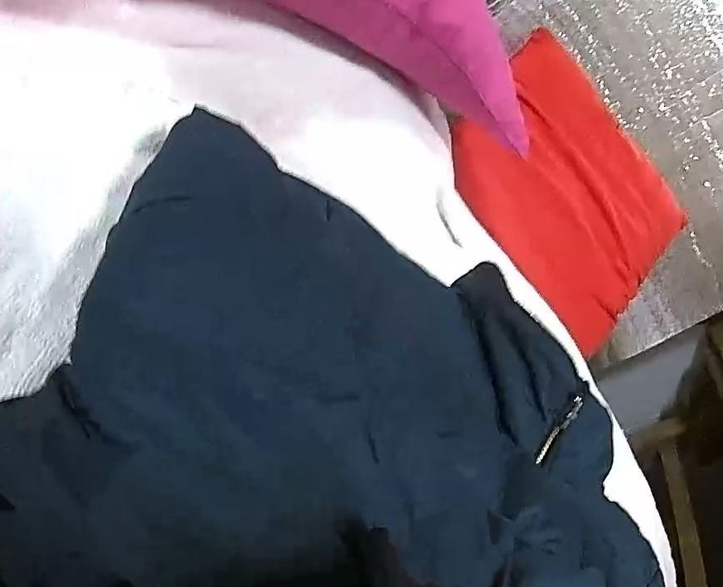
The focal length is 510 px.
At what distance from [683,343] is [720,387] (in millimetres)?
123

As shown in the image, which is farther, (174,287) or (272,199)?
(272,199)

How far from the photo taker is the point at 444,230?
46.6 centimetres

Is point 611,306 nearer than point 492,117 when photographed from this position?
No

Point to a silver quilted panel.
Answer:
(654, 50)

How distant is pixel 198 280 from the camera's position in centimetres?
13.4

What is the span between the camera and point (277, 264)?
6.35 inches

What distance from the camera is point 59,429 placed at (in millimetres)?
91

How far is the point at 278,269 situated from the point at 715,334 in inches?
38.77

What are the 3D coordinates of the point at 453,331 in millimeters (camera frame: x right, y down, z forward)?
(47, 18, 262)

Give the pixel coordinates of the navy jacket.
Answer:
[281,357]

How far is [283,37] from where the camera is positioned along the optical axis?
0.334 meters

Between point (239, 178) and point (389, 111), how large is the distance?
0.245 m

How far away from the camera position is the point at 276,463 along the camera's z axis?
113 millimetres

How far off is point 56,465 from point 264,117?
296mm

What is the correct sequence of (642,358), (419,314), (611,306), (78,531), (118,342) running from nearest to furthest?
(78,531) → (118,342) → (419,314) → (611,306) → (642,358)

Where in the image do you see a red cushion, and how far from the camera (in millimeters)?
[563,208], 679 millimeters

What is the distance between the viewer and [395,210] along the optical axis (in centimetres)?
39.7

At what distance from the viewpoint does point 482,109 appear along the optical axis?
1.244 ft

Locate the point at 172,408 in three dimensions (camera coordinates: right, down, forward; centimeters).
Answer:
(-4.2, 2.5, 10.5)
